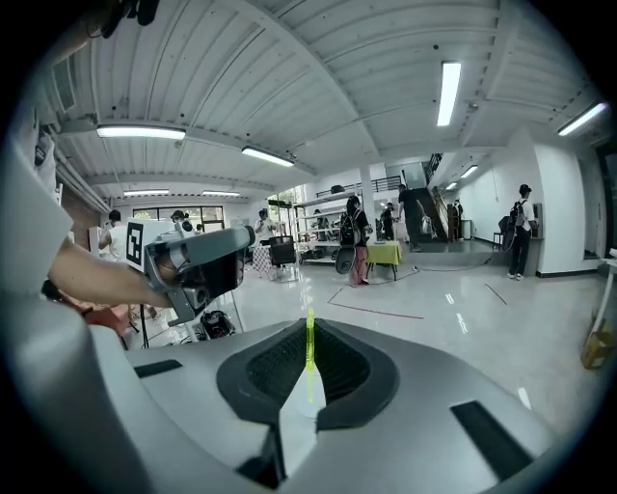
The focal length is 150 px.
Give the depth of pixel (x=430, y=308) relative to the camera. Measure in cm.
Approx. 149 cm
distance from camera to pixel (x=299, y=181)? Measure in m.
Approx. 4.62 m
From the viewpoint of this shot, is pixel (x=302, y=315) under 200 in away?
Yes
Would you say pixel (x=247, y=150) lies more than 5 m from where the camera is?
No
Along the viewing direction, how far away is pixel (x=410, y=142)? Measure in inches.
Approx. 101 in
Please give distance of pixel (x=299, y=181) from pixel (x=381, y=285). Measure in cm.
Approx. 398 cm
